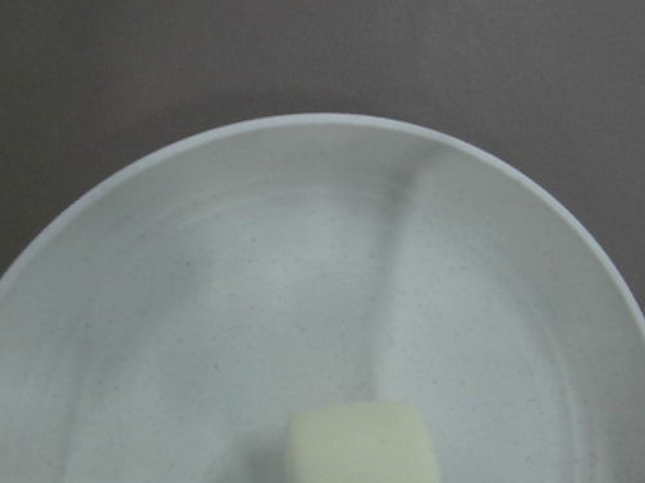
camera-to-round cream-white plate seen at column 165, row 299 distance: 18.2 centimeters.
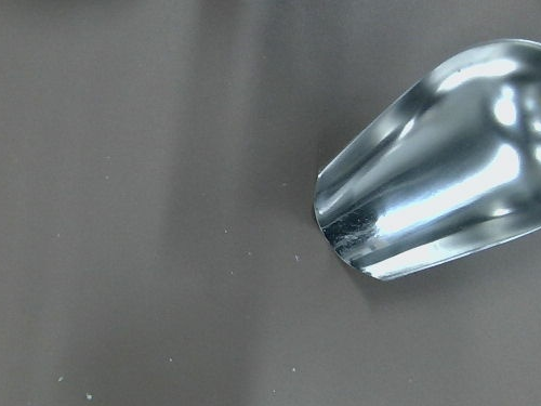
camera-to-scoop seen at column 456, row 156 distance: 27.7 centimeters.
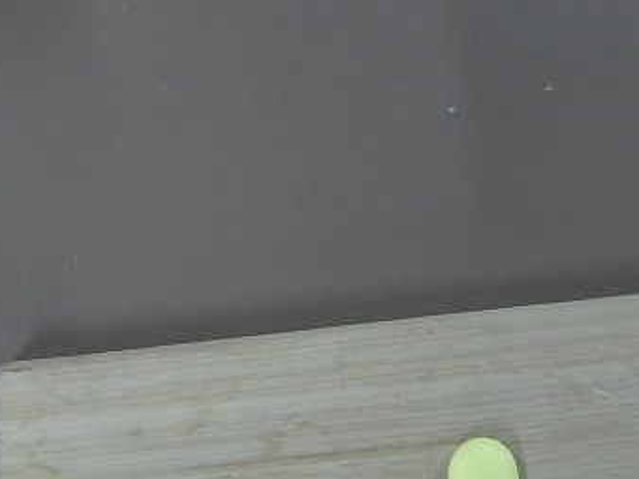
camera-to-spot at column 389, row 121 distance: 30.6 centimeters.
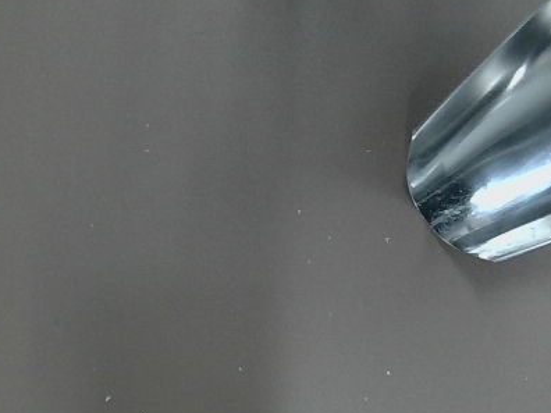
camera-to-spot at column 245, row 266 distance: 30.7 centimeters.
